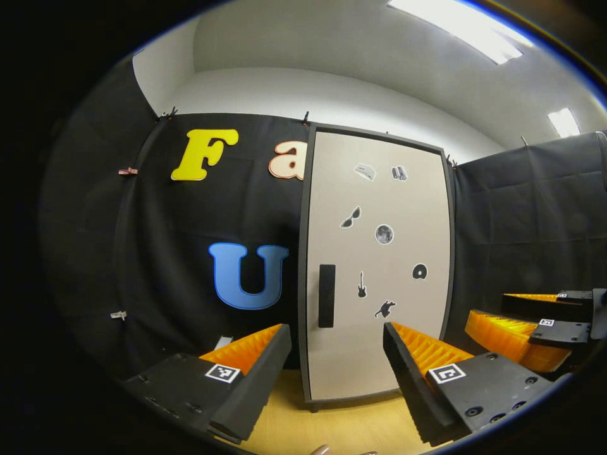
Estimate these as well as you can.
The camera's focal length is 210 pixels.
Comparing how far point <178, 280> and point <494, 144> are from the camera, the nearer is point <178, 280>.
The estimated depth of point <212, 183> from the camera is 79.3 centimetres.
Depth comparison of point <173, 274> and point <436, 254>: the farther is point <173, 274>.
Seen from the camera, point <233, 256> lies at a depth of 77.6 centimetres.
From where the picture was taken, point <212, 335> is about 68.6 centimetres away.
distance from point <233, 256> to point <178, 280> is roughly 27.4 centimetres
